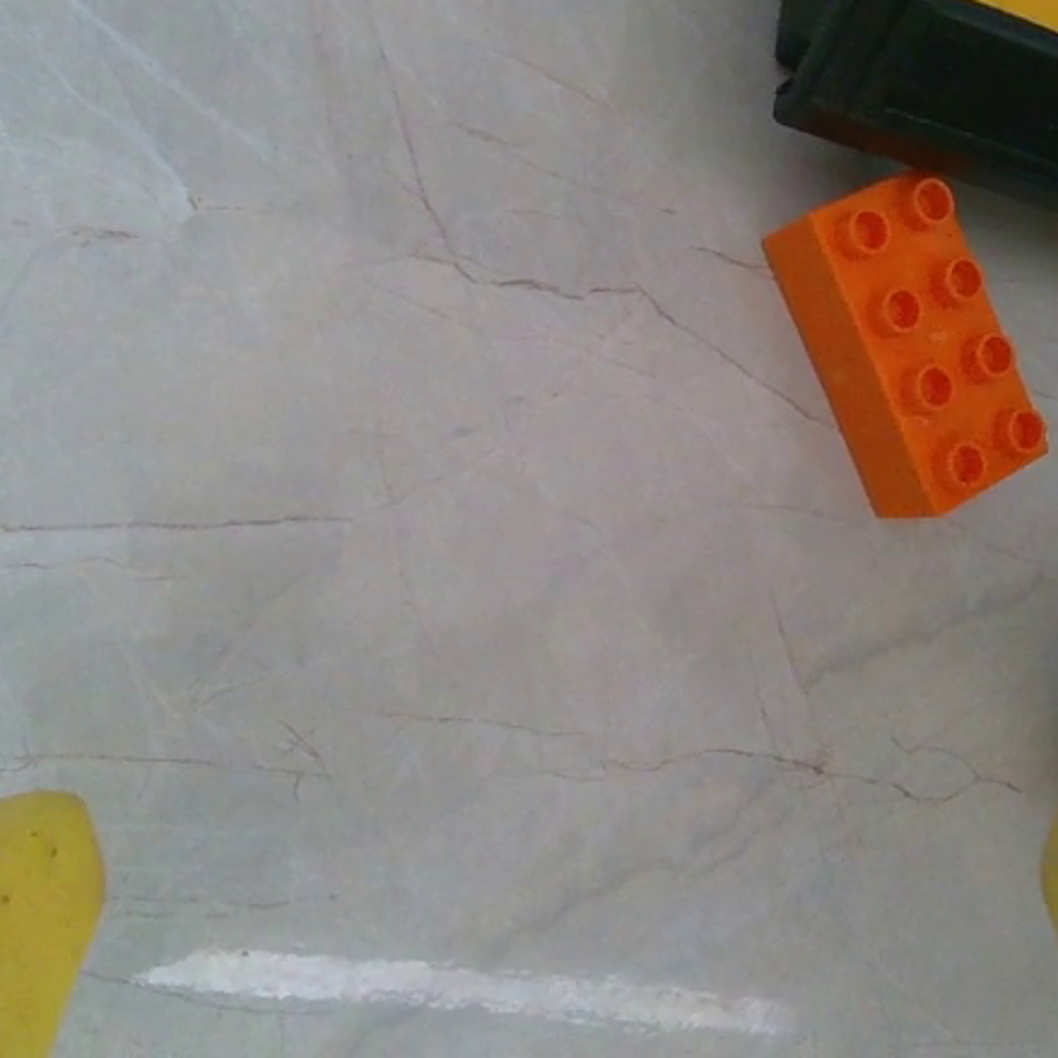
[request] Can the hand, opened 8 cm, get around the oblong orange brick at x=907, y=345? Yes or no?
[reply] Yes.
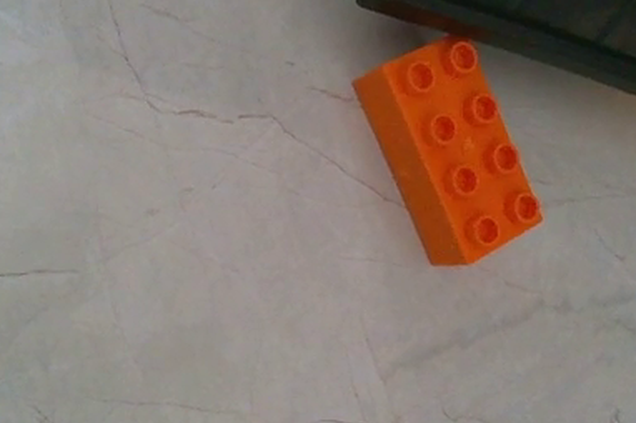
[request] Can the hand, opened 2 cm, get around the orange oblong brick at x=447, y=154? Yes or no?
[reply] No.
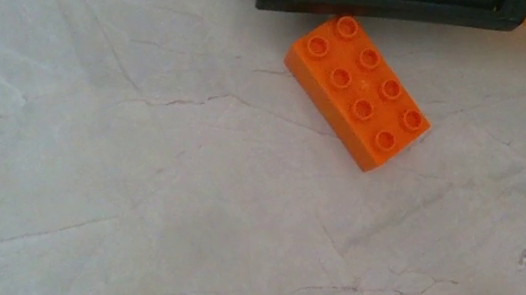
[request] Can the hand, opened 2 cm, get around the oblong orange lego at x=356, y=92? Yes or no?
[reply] No.
